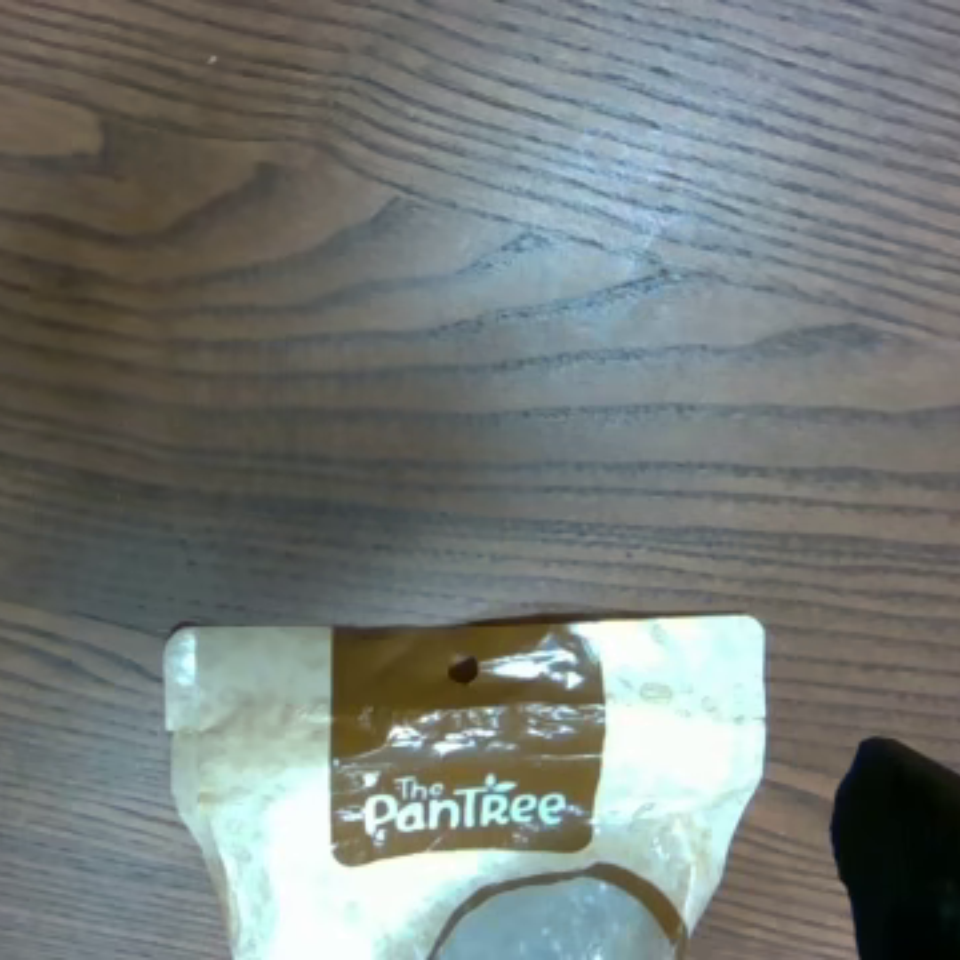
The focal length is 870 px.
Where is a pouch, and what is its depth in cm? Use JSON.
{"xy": [468, 774], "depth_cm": 22.2}
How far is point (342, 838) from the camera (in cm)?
22.4
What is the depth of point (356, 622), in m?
0.23
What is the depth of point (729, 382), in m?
0.21
